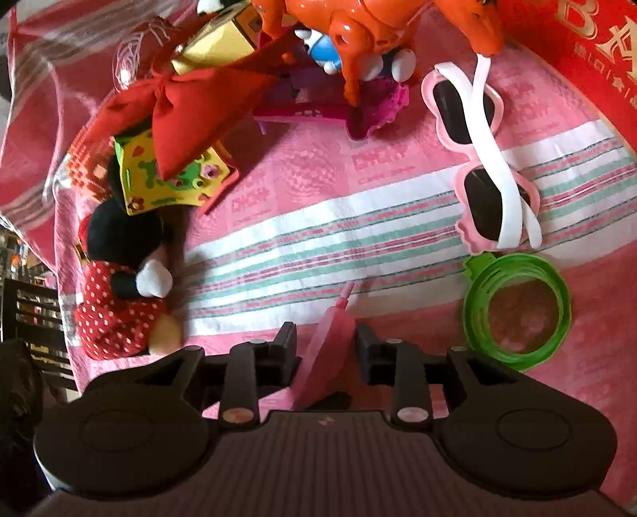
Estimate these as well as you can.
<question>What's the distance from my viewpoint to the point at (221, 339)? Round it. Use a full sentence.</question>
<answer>The depth of the point at (221, 339) is 23 cm.</answer>
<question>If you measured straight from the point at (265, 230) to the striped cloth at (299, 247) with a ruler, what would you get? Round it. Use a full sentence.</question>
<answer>A string stretched from the point at (265, 230) to the striped cloth at (299, 247) would measure 3 cm.</answer>
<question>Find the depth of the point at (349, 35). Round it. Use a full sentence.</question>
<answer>Seen from the camera, the point at (349, 35) lies at a depth of 12 cm.</answer>
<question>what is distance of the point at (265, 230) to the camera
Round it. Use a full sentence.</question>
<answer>The point at (265, 230) is at a depth of 23 cm.</answer>
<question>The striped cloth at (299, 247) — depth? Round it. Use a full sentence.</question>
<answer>Relative to the camera, the striped cloth at (299, 247) sits at a depth of 21 cm.</answer>
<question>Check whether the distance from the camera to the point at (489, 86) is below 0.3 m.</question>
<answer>yes</answer>
